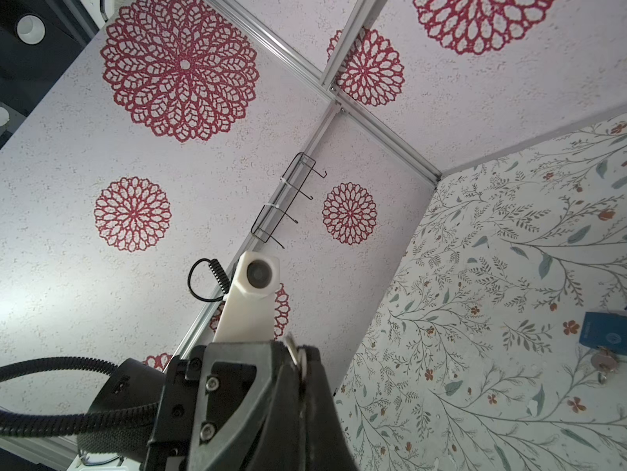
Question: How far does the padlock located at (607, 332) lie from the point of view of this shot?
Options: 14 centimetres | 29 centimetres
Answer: 29 centimetres

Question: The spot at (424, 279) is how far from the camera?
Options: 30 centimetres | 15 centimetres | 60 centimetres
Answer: 60 centimetres

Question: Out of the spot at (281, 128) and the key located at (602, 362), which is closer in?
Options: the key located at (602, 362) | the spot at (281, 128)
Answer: the key located at (602, 362)

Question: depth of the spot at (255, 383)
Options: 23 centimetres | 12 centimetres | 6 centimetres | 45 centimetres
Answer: 12 centimetres

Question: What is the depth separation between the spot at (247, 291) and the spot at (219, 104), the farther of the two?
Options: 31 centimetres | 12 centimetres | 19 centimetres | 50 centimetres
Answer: 50 centimetres

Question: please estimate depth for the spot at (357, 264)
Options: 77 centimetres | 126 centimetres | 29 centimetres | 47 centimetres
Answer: 77 centimetres

